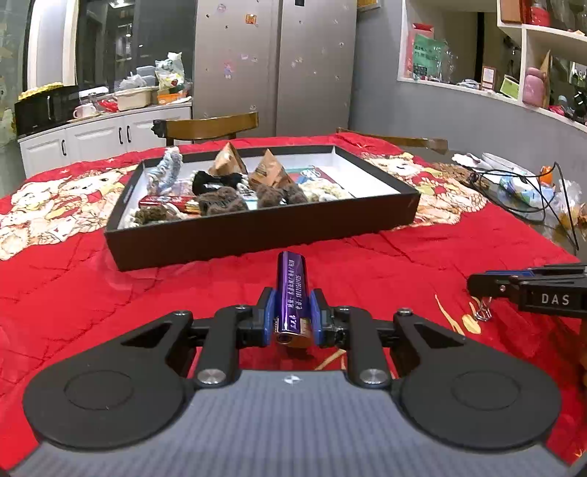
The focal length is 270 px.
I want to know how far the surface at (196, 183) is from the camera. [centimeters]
30.6 cm, roughly.
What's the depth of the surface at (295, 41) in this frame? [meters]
Roughly 1.245 m from the viewpoint.
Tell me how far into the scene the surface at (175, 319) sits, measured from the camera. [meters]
Maybe 0.088 m.
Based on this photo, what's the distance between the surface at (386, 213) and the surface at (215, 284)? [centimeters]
That's roughly 18.7 cm.
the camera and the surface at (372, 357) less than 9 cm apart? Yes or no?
yes
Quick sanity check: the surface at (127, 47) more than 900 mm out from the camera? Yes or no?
yes
